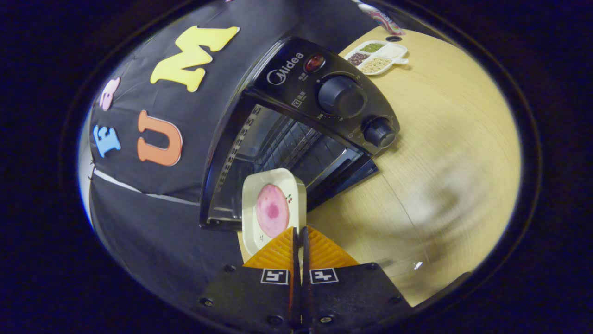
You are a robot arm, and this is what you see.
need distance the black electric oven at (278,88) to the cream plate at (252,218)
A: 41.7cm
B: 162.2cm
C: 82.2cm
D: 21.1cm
D
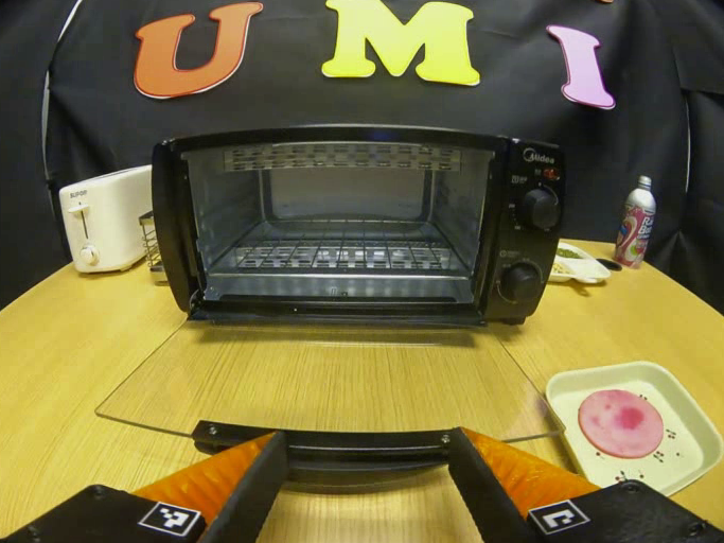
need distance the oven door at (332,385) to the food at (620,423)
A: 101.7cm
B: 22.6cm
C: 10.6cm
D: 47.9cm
B
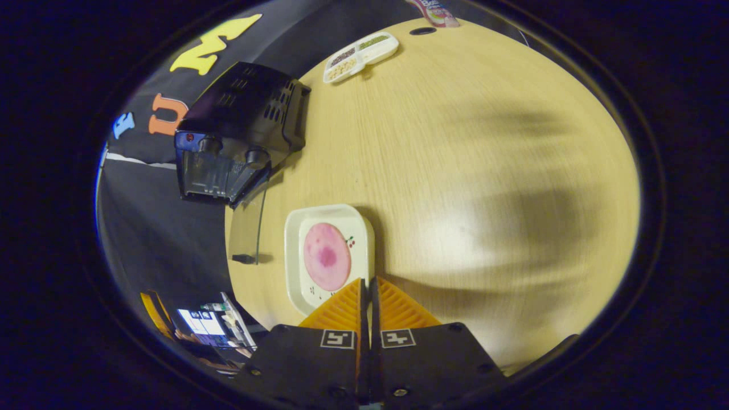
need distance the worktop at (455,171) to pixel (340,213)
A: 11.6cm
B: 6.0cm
A
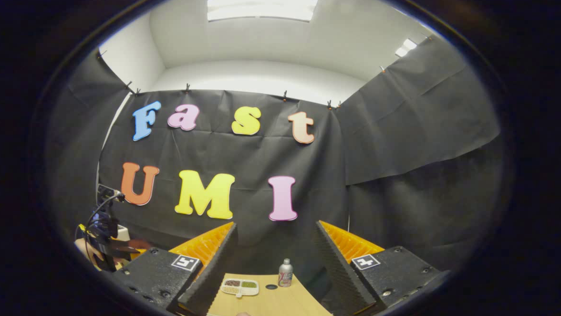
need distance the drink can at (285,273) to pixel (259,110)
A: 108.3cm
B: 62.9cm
A
